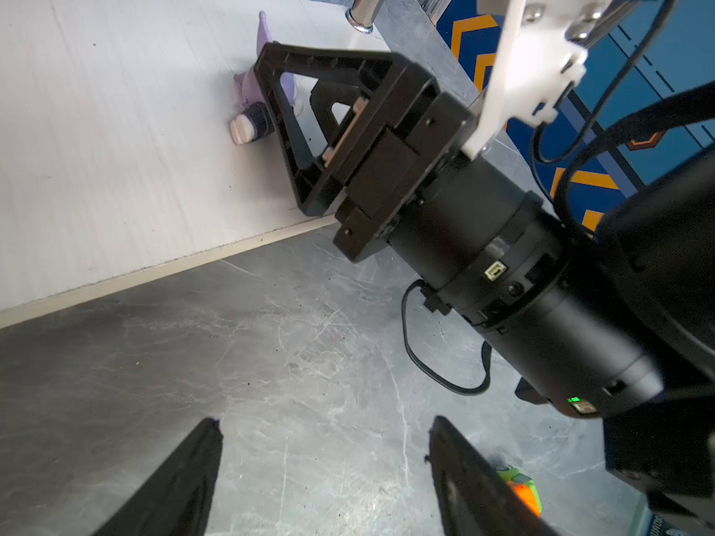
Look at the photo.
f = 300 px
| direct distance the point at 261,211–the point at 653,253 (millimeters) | 162 |
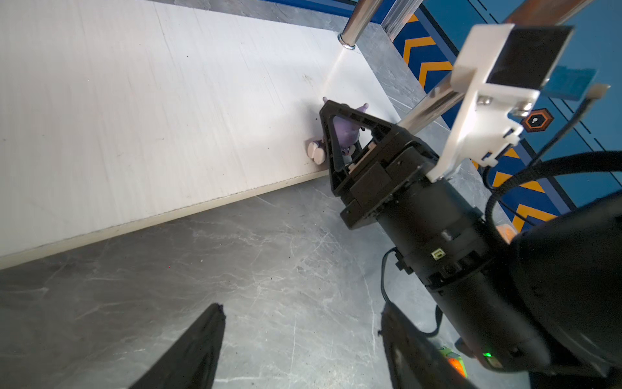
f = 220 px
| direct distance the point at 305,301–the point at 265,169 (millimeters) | 133 |
